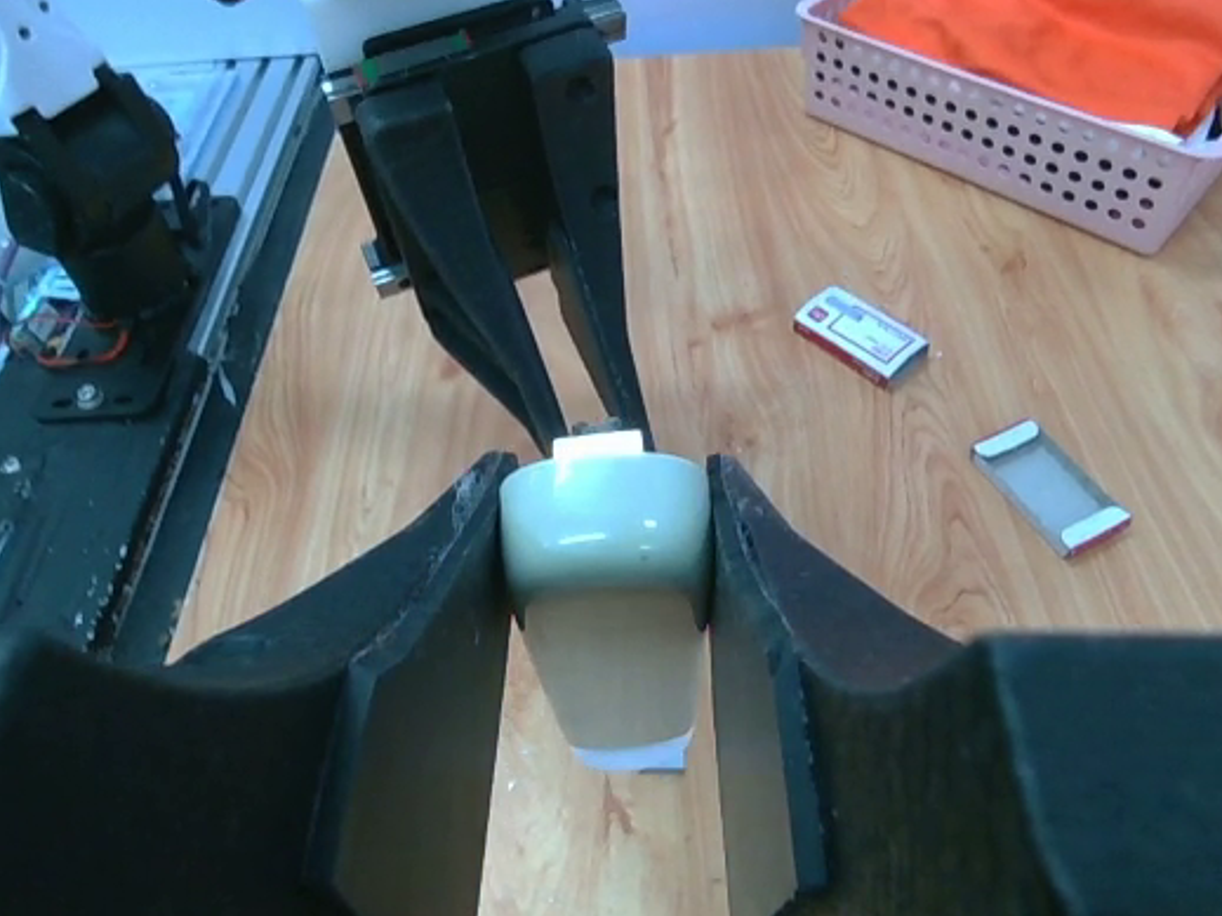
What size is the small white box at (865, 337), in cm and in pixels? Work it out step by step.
True span ≈ 7.1 cm
Opposite edges: (808, 301), (909, 365)
Span in the image = √((909 - 808)² + (365 - 301)²) = 120 px
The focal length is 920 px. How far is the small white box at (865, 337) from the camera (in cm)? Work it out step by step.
Depth = focal length · true span / span in the image = 920 · 7.1 / 120 = 54.4 cm
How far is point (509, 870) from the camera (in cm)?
35.0
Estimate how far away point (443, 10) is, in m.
0.225
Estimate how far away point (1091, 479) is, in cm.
45.2
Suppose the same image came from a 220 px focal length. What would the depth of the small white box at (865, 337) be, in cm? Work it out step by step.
Depth = focal length · true span / span in the image = 220 · 7.1 / 120 = 13.0 cm
